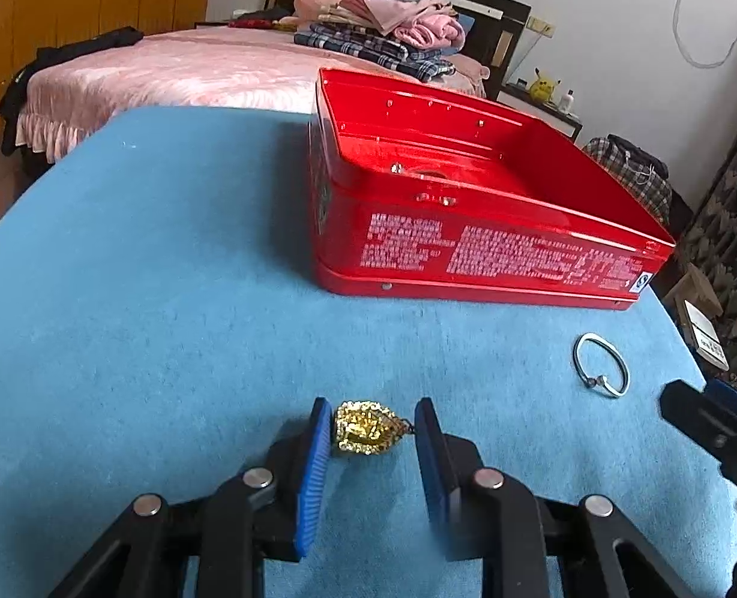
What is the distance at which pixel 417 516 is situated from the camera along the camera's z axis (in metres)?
0.112

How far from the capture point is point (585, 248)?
0.182 meters

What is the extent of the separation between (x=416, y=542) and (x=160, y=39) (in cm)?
195.2

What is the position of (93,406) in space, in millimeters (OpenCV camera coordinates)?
(-107, 40, 109)

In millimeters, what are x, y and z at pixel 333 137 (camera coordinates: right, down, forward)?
(-16, -75, 159)

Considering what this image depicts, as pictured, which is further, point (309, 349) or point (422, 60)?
point (422, 60)

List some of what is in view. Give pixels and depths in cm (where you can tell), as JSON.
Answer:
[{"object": "gold pendant", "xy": [365, 429], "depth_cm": 11.8}, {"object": "open red tin box", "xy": [479, 216], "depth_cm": 15.8}, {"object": "silver bangle", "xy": [602, 366]}, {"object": "blue tablecloth", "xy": [131, 318], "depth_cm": 14.2}]

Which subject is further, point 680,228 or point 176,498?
point 680,228

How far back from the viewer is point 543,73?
5.863 feet

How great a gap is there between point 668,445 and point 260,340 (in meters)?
0.237

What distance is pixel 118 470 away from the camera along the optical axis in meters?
0.096

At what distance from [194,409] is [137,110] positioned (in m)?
0.404

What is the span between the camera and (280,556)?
6.0 cm

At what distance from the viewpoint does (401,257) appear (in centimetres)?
16.9

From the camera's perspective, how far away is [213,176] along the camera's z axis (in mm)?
240

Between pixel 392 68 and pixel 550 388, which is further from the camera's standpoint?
pixel 392 68

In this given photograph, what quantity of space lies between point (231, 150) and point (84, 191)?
126 mm

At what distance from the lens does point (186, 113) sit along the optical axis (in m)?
0.336
